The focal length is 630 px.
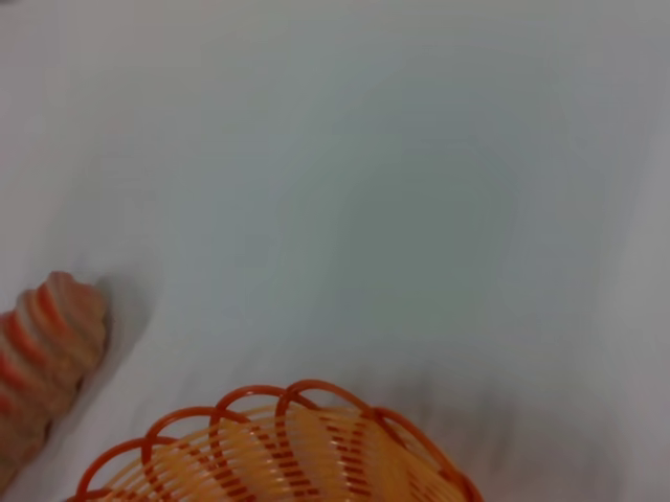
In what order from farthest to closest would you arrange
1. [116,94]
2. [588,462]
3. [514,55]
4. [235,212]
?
[116,94] > [235,212] > [514,55] > [588,462]

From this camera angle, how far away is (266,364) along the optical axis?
294mm

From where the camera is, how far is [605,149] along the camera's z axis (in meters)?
0.254

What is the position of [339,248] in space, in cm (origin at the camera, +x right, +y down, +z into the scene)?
(-0.1, -0.2, 29.9)

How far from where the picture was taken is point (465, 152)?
0.286 m

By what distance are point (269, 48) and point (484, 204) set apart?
18.3cm

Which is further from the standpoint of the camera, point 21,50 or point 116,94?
point 21,50

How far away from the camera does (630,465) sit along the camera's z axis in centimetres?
20.8

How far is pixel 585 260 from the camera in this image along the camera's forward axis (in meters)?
0.241

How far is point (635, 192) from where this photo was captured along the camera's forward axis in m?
0.242

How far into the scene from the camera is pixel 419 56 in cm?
32.2

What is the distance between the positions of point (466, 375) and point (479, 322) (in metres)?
0.022

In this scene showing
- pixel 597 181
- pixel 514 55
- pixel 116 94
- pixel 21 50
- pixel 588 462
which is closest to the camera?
pixel 588 462

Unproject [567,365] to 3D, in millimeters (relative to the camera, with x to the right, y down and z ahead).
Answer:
(81, 41, 230)

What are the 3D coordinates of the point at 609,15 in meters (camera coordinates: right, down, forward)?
(0.116, -0.103, 0.277)

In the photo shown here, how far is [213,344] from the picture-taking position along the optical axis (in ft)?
1.032

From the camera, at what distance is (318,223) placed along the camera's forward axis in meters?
0.312

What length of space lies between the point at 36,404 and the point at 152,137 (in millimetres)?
173

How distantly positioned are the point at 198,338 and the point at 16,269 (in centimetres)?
17.6

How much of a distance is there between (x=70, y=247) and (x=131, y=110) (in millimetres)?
100

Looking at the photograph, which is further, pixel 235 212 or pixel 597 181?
pixel 235 212

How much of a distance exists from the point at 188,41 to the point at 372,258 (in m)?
0.230

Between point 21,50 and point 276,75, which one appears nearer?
point 276,75
